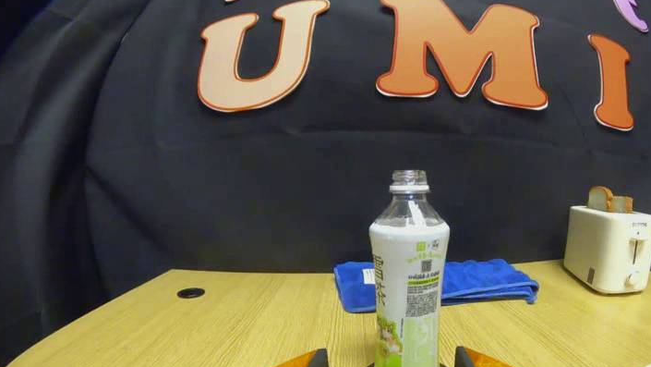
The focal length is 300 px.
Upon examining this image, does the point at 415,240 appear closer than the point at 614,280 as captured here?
Yes

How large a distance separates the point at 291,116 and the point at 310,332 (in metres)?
0.436

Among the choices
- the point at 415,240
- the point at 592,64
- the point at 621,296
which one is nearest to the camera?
the point at 415,240

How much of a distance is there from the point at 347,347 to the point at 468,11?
75.9 centimetres

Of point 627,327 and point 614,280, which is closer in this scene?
point 627,327

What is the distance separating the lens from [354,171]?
551 millimetres

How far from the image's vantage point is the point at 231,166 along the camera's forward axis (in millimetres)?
591

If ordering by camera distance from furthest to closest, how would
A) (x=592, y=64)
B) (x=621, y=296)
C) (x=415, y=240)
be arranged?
1. (x=592, y=64)
2. (x=621, y=296)
3. (x=415, y=240)

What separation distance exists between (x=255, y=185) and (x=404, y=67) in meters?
0.392

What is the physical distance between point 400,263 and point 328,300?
303 mm

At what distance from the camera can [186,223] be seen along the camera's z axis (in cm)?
60.5

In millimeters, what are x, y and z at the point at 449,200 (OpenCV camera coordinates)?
(235, 32, 528)

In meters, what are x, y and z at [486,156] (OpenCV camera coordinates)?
(0.306, -0.069, 0.512)

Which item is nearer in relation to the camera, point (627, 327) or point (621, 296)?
point (627, 327)

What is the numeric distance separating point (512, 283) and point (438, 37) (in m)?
0.561

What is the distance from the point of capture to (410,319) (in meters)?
0.174

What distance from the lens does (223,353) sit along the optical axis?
272 millimetres

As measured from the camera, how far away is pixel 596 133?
42.9 cm

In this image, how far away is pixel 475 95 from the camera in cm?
50.7

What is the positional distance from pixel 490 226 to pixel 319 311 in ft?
1.257

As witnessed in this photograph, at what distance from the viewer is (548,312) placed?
0.960 ft

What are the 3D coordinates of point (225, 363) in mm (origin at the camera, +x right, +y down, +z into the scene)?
(-121, 209, 251)

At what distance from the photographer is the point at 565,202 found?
18.45 inches
